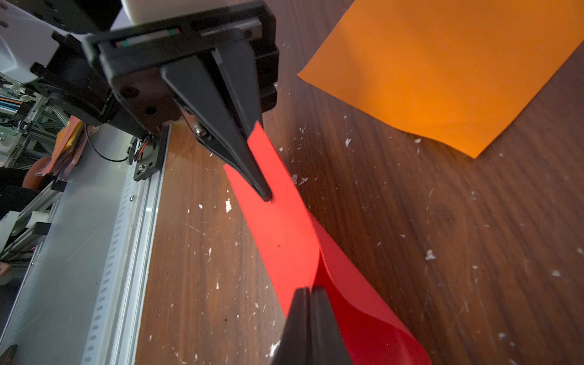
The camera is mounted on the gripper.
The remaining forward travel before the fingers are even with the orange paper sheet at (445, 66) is 11.4 cm.
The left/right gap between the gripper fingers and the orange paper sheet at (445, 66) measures 10.8 cm to the right.
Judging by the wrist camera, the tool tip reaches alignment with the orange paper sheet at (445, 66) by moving up.
